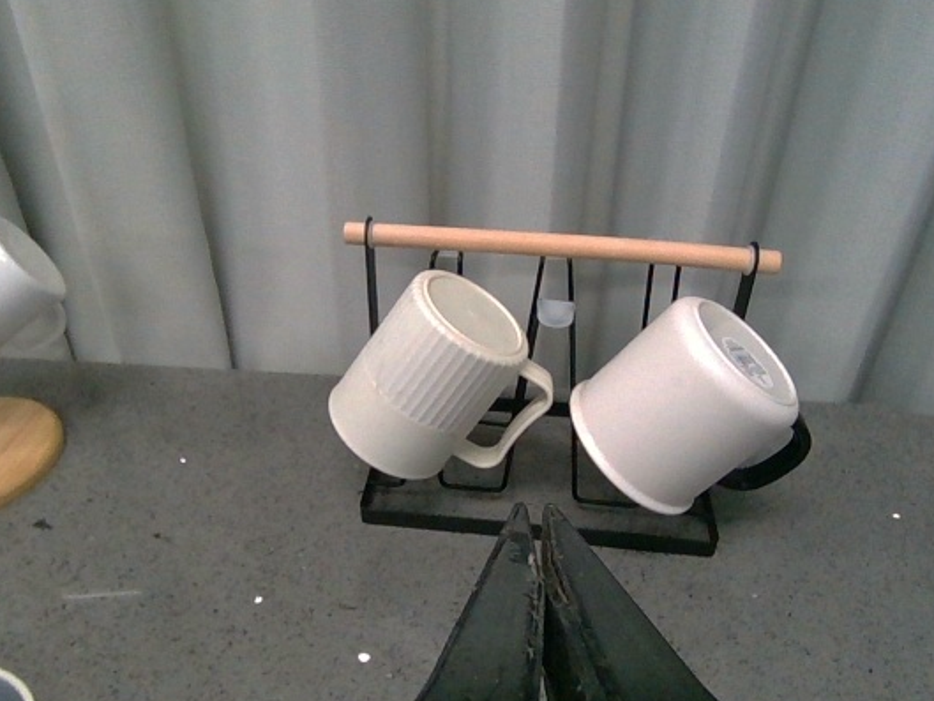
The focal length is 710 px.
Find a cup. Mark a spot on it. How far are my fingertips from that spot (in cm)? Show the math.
Where the fingertips would meet: pixel (515, 521), depth ≈ 10.0 cm
Cup: pixel (449, 346), depth ≈ 35.5 cm
Ahead = object depth - fingertip depth = 35.5 - 10.0 = 25.5 cm
Right of the fingertips ≈ -1.3 cm
Down from the fingertips ≈ -3.1 cm
Distance = sqrt(ahead^2 + right^2 + down^2) = sqrt(25.5^2 + (-1.3)^2 + (-3.1)^2) = 25.7 cm
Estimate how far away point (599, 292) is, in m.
0.465
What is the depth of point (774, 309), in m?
0.569
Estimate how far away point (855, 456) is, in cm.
51.9
